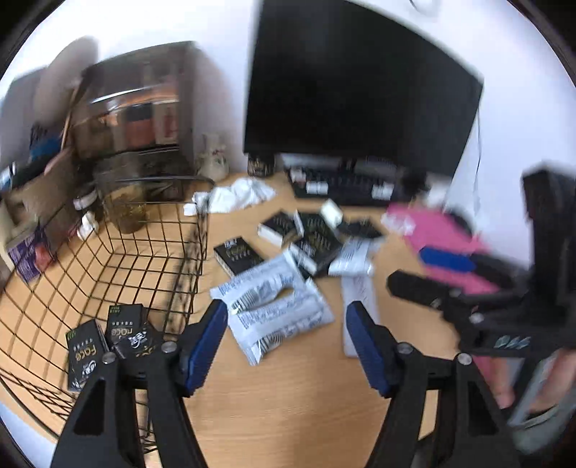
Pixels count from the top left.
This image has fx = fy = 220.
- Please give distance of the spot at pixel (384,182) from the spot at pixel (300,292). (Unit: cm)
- ~42.1 cm
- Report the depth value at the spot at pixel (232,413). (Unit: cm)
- ~15.8 cm
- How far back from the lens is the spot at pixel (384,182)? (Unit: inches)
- ~20.4 in
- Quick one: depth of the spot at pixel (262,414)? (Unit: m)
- ~0.161 m
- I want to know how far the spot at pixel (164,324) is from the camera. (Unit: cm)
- ~21.4 cm
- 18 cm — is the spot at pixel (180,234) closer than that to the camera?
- No
